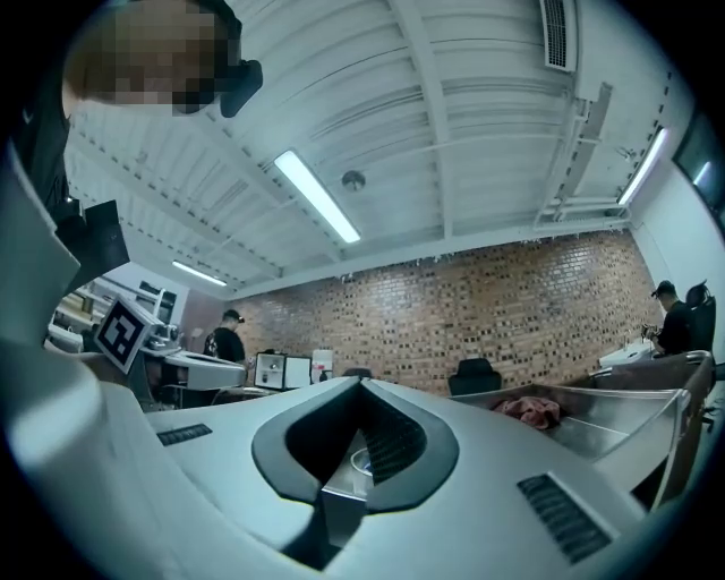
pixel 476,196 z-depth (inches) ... 88.6
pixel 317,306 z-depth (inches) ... 143.6
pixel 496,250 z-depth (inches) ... 96.1
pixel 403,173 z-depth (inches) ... 83.2
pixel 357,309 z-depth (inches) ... 125.8
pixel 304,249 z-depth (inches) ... 154.0
